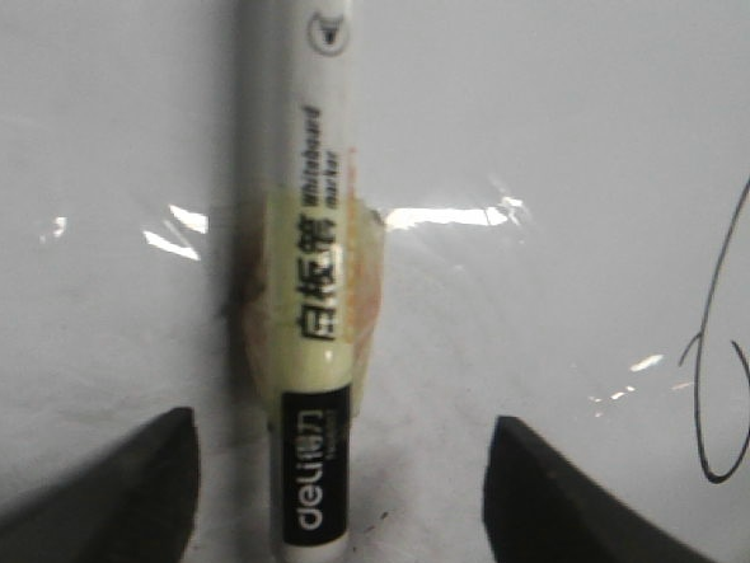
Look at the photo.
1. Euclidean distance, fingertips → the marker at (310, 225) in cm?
4.4
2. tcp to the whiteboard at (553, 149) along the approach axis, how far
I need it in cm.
5.0
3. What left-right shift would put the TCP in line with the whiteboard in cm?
right 5.0
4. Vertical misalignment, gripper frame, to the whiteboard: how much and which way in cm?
up 4.9
